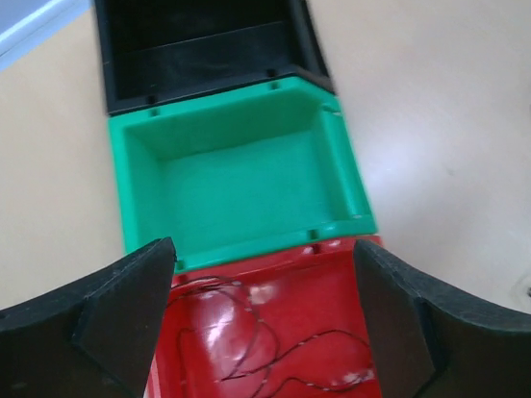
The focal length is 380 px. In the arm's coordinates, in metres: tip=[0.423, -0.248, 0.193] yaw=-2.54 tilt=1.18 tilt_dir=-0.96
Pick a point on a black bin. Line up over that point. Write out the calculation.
Black bin: pixel (203, 36)
Spot straight below the gripper: (274, 274)
Error right in the picture ≈ -0.071 m
Error up in the picture ≈ 0.237 m
Picture right, in the arm's axes = (cos(yaw), sin(yaw)) = (cos(-2.54), sin(-2.54)) = (-0.824, -0.566)
Picture up, in the arm's axes = (-sin(yaw), cos(yaw)) = (0.566, -0.824)
Move = error right · picture right + error up · picture up = -0.071 · (-0.824, -0.566) + 0.237 · (0.566, -0.824) = (0.193, -0.155) m
Target = tip + move = (0.423, -0.248) + (0.193, -0.155) = (0.616, -0.403) m
Distance to move = √(0.193² + (-0.155)²) = 0.248 m
Lined up before moving (within 0.02 m)? 0.248 ≥ 0.02, so no
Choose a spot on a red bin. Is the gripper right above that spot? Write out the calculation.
Red bin: pixel (332, 295)
Spot straight below the gripper: (274, 274)
Error right in the picture ≈ 0.044 m
Error up in the picture ≈ -0.011 m
Picture right, in the arm's axes = (cos(yaw), sin(yaw)) = (cos(-2.54), sin(-2.54)) = (-0.824, -0.566)
Picture up, in the arm's axes = (-sin(yaw), cos(yaw)) = (0.566, -0.824)
Move = error right · picture right + error up · picture up = 0.044 · (-0.824, -0.566) + (-0.011) · (0.566, -0.824) = (-0.042, -0.016) m
Target = tip + move = (0.423, -0.248) + (-0.042, -0.016) = (0.381, -0.264) m
Distance to move = √((-0.042)² + (-0.016)²) = 0.045 m
Lined up (within 0.02 m)? 0.045 ≥ 0.02, so no
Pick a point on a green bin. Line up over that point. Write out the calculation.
Green bin: pixel (238, 175)
Spot straight below the gripper: (274, 274)
Error right in the picture ≈ -0.035 m
Error up in the picture ≈ 0.094 m
Picture right, in the arm's axes = (cos(yaw), sin(yaw)) = (cos(-2.54), sin(-2.54)) = (-0.824, -0.566)
Picture up, in the arm's axes = (-sin(yaw), cos(yaw)) = (0.566, -0.824)
Move = error right · picture right + error up · picture up = -0.035 · (-0.824, -0.566) + 0.094 · (0.566, -0.824) = (0.082, -0.058) m
Target = tip + move = (0.423, -0.248) + (0.082, -0.058) = (0.505, -0.306) m
Distance to move = √(0.082² + (-0.058)²) = 0.100 m
Lined up before moving (within 0.02 m)? 0.100 ≥ 0.02, so no
